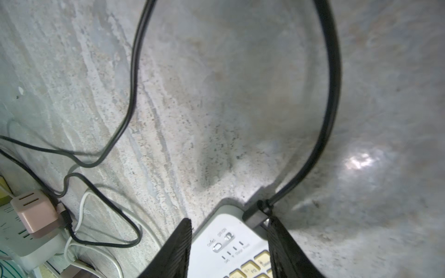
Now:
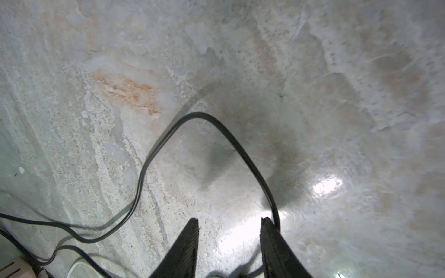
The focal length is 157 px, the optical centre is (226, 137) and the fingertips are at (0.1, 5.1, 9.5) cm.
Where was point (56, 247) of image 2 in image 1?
[64, 177]
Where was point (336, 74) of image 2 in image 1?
out of view
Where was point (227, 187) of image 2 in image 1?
[250, 66]
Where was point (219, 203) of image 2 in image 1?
[236, 98]
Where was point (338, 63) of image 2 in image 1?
out of view
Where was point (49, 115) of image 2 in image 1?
[28, 3]
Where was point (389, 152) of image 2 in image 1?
out of view
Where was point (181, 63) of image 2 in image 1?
out of view
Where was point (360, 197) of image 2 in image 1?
out of view
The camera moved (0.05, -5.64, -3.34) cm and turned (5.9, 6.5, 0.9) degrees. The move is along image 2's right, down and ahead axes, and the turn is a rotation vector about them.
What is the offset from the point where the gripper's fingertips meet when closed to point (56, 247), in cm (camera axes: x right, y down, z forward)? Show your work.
Match in image 1: (64, 177)
Lens distortion: small, but non-square pixels can throw off triangulation
Estimated depth ≈ 18.5 cm
Right of the camera ≈ -20.2 cm
Down from the camera ≈ 12.2 cm
From the fingertips = (right, down, depth) − fingertips = (-20.2, 12.2, 18.5) − (0.1, 5.1, 9.5) = (-20.3, 7.1, 9.0) cm
Between the fingers? no
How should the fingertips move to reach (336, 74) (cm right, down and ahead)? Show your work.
Match in image 1: out of view, so can't triangulate
Estimated depth ≈ 8.1 cm
Right of the camera = (x − centre x) × depth ÷ focal length = (336 − 226) × 8.1 ÷ 157 = 5.7 cm
Down from the camera = (y − centre y) × depth ÷ focal length = (74 − 137) × 8.1 ÷ 157 = -3.3 cm
From the fingertips = (right, down, depth) − fingertips = (5.7, -3.3, 8.1) − (0.1, 5.1, 9.5) = (5.6, -8.4, -1.4) cm
Between the fingers? no
